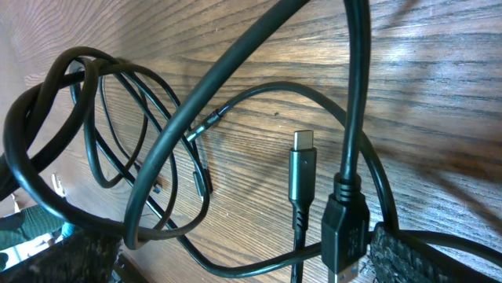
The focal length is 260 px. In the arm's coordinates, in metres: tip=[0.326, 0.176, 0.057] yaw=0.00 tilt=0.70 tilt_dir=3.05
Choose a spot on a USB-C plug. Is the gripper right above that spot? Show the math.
USB-C plug: pixel (302, 161)
Where the gripper would land: (325, 169)
Gap right in the picture: about 0.007 m, after correcting for the viewing angle (in raw pixels, the point is left of the landing spot)
Gap up in the picture: about 0.023 m
Picture right, in the arm's axes = (cos(yaw), sin(yaw)) = (cos(0.00), sin(0.00)) = (1.000, 0.000)
Picture up, in the arm's axes = (-sin(yaw), cos(yaw)) = (0.000, 1.000)
Move = gap right * picture right + gap up * picture up = 0.007 * (1.000, 0.000) + 0.023 * (0.000, 1.000) = (0.007, 0.023) m
New position = tip + move = (0.326, 0.176) + (0.007, 0.023) = (0.333, 0.199) m
Length of the move = sqrt(0.007^2 + 0.023^2) = 0.024 m
Lined up (within 0.02 m)? 0.024 >= 0.02, so no
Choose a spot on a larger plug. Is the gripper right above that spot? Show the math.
Larger plug: pixel (343, 228)
Where the gripper would land: (325, 169)
Gap right in the picture: about 0.030 m
Gap up in the picture: about 0.009 m, after correcting for the viewing angle (in raw pixels, the point is below the landing spot)
Picture right, in the arm's axes = (cos(yaw), sin(yaw)) = (cos(0.00), sin(0.00)) = (1.000, 0.000)
Picture up, in the arm's axes = (-sin(yaw), cos(yaw)) = (0.000, 1.000)
Move = gap right * picture right + gap up * picture up = 0.030 * (1.000, 0.000) + 0.009 * (0.000, 1.000) = (0.030, 0.009) m
New position = tip + move = (0.326, 0.176) + (0.030, 0.009) = (0.356, 0.185) m
Length of the move = sqrt(0.030^2 + 0.009^2) = 0.031 m
Lined up (within 0.02 m)? 0.031 >= 0.02, so no
